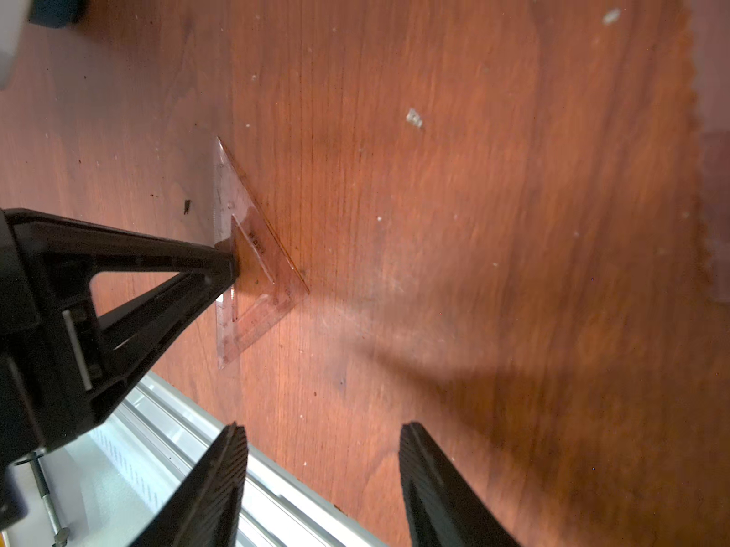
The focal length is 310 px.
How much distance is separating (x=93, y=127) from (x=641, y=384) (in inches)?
12.09

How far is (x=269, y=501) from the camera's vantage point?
0.165 m

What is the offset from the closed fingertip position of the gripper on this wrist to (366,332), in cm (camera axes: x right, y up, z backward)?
(1.1, 2.9, -2.2)

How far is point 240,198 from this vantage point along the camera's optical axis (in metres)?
0.137

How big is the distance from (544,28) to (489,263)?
0.055 metres

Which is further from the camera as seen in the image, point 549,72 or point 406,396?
point 406,396

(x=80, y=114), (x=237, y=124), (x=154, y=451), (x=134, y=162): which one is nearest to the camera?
(x=237, y=124)

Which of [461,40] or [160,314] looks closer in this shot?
[461,40]

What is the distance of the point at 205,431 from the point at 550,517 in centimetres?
18.2

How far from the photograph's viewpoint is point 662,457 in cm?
8.4

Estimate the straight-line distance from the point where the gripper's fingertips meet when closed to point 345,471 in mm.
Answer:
51

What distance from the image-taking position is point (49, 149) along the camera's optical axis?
239 millimetres

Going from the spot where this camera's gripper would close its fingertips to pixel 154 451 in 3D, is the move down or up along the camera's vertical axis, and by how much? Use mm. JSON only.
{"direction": "down", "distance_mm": 83}

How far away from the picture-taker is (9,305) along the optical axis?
0.072 m

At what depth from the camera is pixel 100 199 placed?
8.14 inches

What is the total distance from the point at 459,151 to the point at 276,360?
0.369ft

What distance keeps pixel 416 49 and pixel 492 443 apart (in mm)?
115

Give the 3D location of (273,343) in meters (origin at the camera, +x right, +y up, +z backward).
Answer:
(-0.044, -0.031, -0.143)

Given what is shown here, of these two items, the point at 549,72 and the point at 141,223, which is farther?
the point at 141,223

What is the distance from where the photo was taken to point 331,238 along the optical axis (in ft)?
0.386

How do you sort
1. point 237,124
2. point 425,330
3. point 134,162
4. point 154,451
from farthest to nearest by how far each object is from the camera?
point 154,451 → point 134,162 → point 237,124 → point 425,330

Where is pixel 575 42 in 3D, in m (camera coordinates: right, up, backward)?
(0.048, 0.050, -0.077)

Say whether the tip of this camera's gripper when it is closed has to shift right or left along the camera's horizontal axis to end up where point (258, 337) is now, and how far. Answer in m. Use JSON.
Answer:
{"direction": "left", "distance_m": 0.043}

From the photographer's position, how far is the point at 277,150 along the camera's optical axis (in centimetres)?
12.3

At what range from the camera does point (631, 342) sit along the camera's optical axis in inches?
3.26

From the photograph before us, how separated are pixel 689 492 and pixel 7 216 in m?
0.201

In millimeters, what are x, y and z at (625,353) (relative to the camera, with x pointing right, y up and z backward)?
(63, -18, -84)
